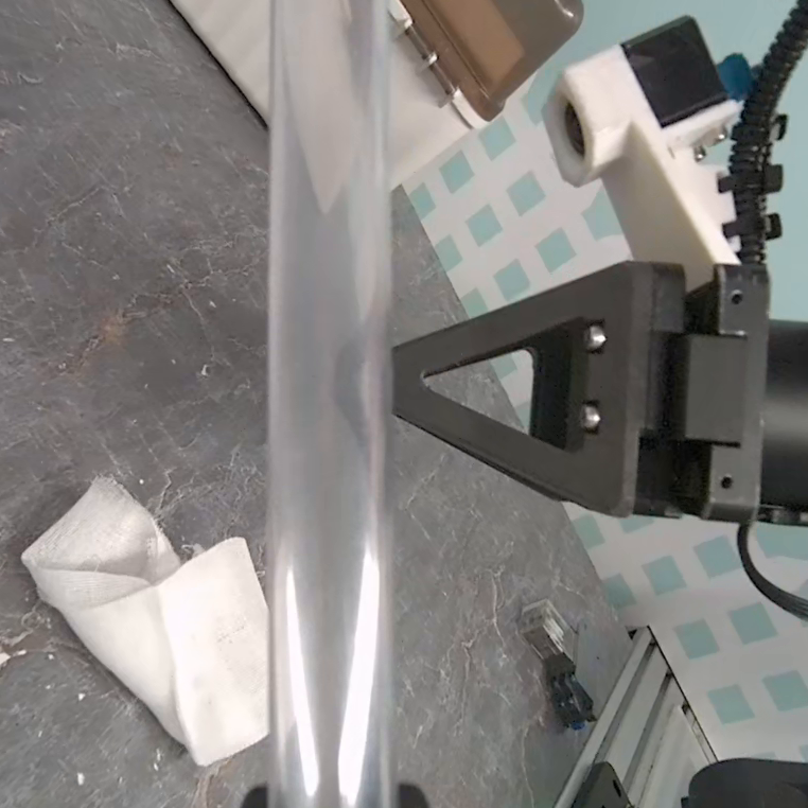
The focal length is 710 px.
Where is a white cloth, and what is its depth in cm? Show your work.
Position in the image: (171, 621)
Endpoints: (113, 673), (246, 544)
Apparent size = sqrt((246 - 113)^2 + (673 - 544)^2) = 185 px
Physical size ≈ 6.8 cm
Depth = focal length * physical size / apparent size = 710 * 6.8 / 185 = 26.1 cm
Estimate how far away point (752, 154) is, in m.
0.21
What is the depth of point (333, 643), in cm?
6.9
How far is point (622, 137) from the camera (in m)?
0.23
